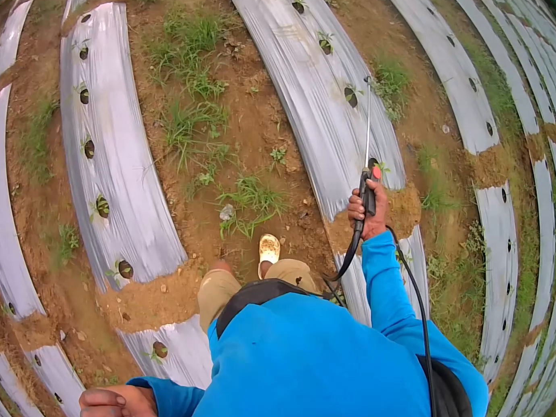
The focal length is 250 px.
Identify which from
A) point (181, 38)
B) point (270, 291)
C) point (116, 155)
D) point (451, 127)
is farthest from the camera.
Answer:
point (451, 127)

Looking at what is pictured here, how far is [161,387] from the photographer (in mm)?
242

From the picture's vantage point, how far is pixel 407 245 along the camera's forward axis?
4.034 feet

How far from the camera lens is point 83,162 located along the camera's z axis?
1.046m

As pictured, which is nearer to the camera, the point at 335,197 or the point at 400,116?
the point at 335,197

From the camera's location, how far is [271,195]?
1302 millimetres

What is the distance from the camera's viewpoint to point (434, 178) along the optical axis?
1.494 m

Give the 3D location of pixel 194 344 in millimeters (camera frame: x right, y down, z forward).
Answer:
(-422, 695, 1081)

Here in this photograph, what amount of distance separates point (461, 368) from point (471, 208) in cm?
191.7

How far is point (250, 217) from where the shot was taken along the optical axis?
1.313m

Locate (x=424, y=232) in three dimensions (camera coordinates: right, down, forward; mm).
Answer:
(1014, 141, 1484)

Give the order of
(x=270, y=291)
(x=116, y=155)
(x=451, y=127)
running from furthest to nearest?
1. (x=451, y=127)
2. (x=116, y=155)
3. (x=270, y=291)

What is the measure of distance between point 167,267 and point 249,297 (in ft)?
2.604

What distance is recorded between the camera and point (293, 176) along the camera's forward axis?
1.328 meters

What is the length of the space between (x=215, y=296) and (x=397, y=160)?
1209 mm

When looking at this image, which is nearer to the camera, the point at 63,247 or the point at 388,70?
the point at 63,247

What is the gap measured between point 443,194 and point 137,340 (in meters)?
2.236

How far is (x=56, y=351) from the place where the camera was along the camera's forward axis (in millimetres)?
1042

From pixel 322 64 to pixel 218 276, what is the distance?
1.172 m

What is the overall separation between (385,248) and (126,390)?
0.504 m

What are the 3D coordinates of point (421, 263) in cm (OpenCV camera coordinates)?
(91.2, 32.1, 134.3)

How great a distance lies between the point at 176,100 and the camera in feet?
3.952

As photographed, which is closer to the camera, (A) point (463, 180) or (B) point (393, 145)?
(B) point (393, 145)
